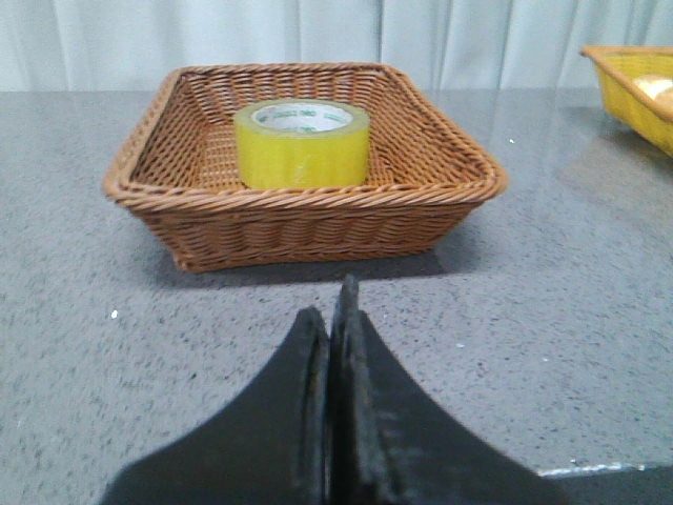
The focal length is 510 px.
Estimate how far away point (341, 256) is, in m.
0.339
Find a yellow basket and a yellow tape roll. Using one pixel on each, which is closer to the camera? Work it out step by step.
Yellow basket: at (648, 62), depth: about 63.5 cm
Yellow tape roll: at (296, 142), depth: about 37.7 cm
Comparison: 37.7 < 63.5
Closer: yellow tape roll
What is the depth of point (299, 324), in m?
0.111
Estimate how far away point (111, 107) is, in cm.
65.8
